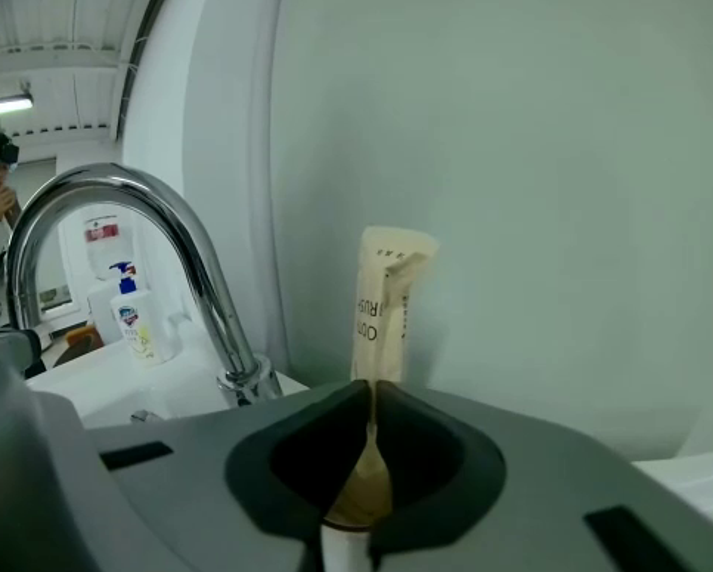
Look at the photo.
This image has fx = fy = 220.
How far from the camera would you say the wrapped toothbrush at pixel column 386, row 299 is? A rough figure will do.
Approximately 11 cm.
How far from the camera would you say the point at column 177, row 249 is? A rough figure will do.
Approximately 12 cm.
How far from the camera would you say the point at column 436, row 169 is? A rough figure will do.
Approximately 23 cm.
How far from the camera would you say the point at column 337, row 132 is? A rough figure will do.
Approximately 29 cm.
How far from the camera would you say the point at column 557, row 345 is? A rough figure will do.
Approximately 20 cm.
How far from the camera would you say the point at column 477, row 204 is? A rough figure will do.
Approximately 21 cm.
